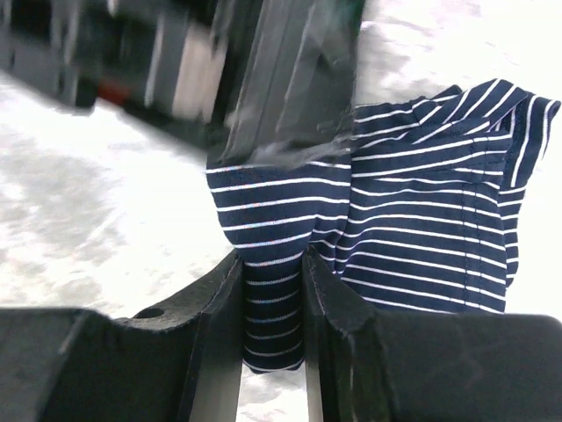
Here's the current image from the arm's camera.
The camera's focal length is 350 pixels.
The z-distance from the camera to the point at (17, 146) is 15.5 centimeters.
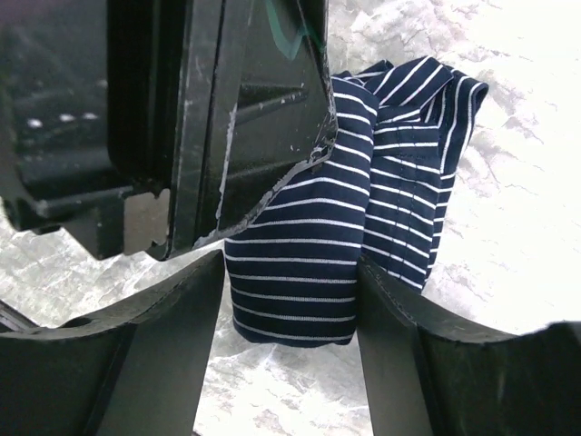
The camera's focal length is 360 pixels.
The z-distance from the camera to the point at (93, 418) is 6.3 centimeters.
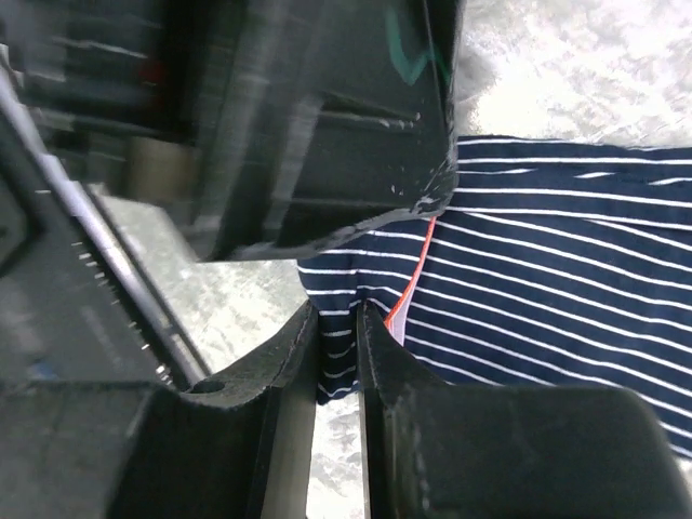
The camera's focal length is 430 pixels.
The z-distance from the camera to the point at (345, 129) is 8.6 centimeters.
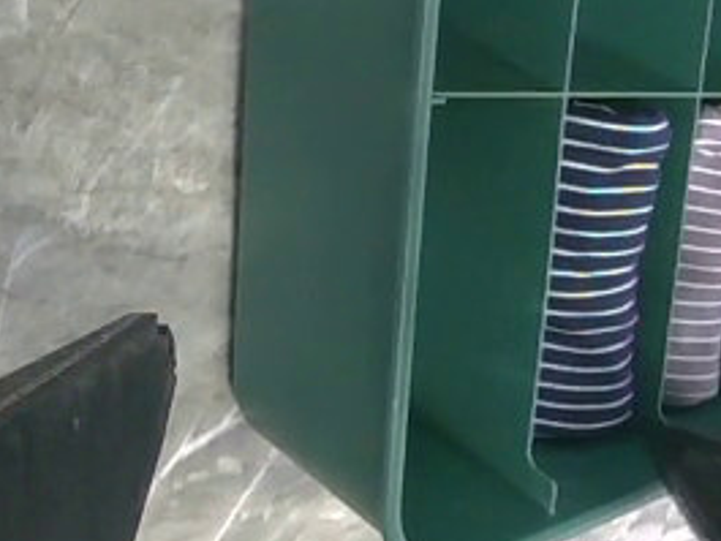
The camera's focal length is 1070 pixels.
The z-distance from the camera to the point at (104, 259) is 27.8 centimeters.
